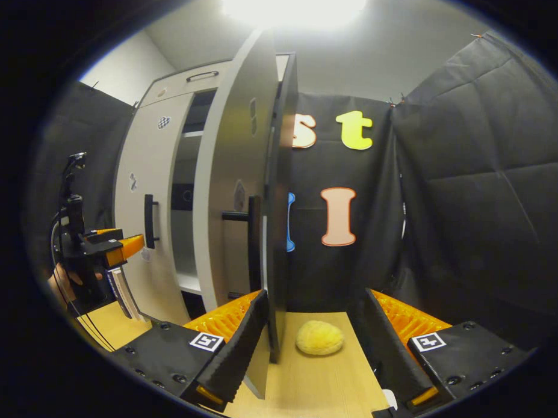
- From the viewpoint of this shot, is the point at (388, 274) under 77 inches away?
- Yes
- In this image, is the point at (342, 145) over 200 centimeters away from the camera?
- No
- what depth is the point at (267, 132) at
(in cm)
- Close to 35.8 centimeters.
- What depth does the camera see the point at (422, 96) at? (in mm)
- 542 millimeters or so.
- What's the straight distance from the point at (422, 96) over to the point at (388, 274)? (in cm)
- The distance is about 102.2 centimeters.
